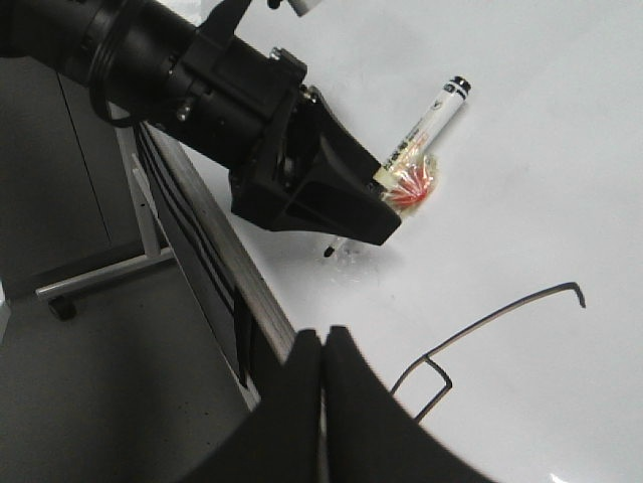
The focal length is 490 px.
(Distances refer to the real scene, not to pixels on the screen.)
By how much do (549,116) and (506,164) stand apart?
3.5 cm

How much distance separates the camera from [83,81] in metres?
0.24

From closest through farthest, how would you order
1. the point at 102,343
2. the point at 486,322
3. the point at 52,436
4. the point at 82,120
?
the point at 486,322 < the point at 82,120 < the point at 52,436 < the point at 102,343

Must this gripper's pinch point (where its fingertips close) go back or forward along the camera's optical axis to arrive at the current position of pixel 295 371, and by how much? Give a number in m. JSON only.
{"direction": "back", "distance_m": 0.027}

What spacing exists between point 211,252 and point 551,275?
30.2 centimetres

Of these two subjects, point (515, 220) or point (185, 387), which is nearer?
point (515, 220)

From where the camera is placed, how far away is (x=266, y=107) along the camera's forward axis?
0.24 meters

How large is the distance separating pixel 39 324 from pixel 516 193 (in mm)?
1480

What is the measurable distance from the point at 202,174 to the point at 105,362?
1.09m

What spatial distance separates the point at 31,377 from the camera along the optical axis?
1.32 meters

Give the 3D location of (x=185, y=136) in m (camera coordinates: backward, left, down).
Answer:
(-0.247, 0.070, -0.047)

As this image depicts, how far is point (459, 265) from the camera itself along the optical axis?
0.949ft

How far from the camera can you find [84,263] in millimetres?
1426

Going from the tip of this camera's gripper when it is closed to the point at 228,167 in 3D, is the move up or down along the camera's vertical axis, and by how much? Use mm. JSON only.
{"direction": "up", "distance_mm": 65}

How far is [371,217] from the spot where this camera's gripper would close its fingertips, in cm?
14.9

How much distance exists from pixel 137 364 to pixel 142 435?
18.7cm

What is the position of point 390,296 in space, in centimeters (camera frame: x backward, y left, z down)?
(-30.9, -4.1, 4.1)

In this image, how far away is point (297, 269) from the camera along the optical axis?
13.94 inches

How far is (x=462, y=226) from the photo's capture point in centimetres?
29.5

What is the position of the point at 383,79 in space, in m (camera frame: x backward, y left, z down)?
(-0.359, -0.042, -0.110)

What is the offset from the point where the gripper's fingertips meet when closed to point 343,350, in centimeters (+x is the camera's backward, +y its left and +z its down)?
(1.9, -0.3, -0.8)

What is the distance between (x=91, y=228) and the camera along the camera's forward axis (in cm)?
134.3

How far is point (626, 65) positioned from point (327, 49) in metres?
0.22

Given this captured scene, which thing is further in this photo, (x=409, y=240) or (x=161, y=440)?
(x=161, y=440)

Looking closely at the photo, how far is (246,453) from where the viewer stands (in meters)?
0.07

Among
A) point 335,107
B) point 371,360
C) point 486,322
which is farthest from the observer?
point 335,107

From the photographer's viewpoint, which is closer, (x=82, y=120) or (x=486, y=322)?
(x=486, y=322)
